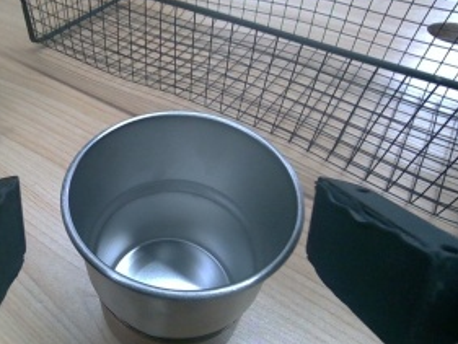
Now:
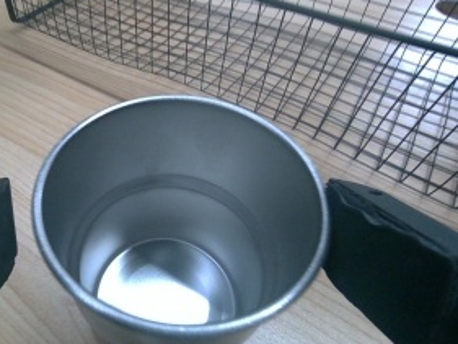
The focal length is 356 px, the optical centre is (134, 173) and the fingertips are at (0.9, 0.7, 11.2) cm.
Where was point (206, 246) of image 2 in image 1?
[205, 245]
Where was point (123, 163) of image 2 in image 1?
[134, 169]
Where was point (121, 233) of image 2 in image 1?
[131, 233]
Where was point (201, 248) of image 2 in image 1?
[201, 247]
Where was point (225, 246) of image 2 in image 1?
[222, 243]
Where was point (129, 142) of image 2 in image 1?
[139, 151]
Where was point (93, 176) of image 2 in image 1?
[108, 181]
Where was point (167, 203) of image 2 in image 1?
[172, 206]
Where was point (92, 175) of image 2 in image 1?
[106, 178]
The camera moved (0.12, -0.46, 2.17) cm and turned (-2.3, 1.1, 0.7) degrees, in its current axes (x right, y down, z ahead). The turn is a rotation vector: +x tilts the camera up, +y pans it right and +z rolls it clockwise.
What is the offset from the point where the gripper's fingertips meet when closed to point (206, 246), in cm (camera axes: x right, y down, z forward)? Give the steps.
Match in image 1: (205, 245)
Lens distortion: small
With the camera's turn undone = (205, 245) rotated by (2.3, -1.1, -0.7) degrees = (198, 229)
Shift in y = 229 - 246 = -17 px
Pixels from centre = 229 - 173 = 56 px
Depth = (focal length · move down - pixels from centre · move ahead) / shift = (356 · (-0.46) - 56 · 2.17) / (-17) = (-163.76 - 121.52) / (-17) = -285.28 / (-17) = 16.8 cm
Right of the camera = (x - centre x) · depth / focal length = (206 - 134) · 16.8 / 356 = 3.4 cm
Down from the camera = (y - centre y) · depth / focal length = (246 - 173) · 16.8 / 356 = 3.4 cm
Offset = (right, down, depth) - fingertips = (3.4, 3.4, 16.8) - (0.9, 0.7, 11.2) = (2.5, 2.7, 5.6) cm
Between the fingers? no
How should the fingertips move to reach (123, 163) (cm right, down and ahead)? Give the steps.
Match in image 1: (134, 169)
Lens distortion: small
With the camera's turn undone = (134, 169) rotated by (2.3, -1.1, -0.7) degrees = (127, 155)
Shift in y = 155 - 163 = -8 px, too small to triangulate
Estimated depth ≈ 13.7 cm
Right of the camera = (x - centre x) · depth / focal length = (123 - 134) · 13.7 / 356 = -0.4 cm
Down from the camera = (y - centre y) · depth / focal length = (163 - 173) · 13.7 / 356 = -0.4 cm
Offset = (right, down, depth) - fingertips = (-0.4, -0.4, 13.7) - (0.9, 0.7, 11.2) = (-1.3, -1.1, 2.5) cm
Between the fingers? no
